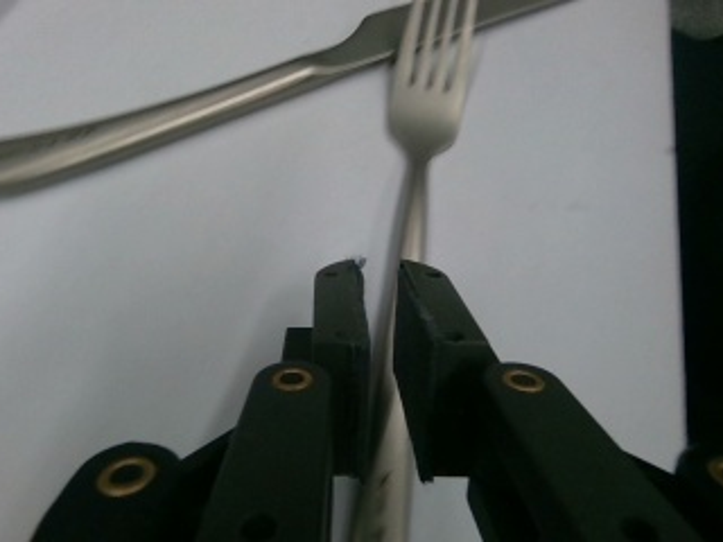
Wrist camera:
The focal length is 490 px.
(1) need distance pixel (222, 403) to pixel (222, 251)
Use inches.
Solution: 1.6 inches
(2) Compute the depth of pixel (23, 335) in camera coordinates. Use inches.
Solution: 4.6 inches
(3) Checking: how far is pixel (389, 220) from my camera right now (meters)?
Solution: 0.145 meters
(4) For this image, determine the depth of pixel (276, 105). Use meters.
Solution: 0.160 meters
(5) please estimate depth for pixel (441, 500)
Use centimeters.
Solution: 11.3 centimeters
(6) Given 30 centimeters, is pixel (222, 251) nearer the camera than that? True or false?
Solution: true
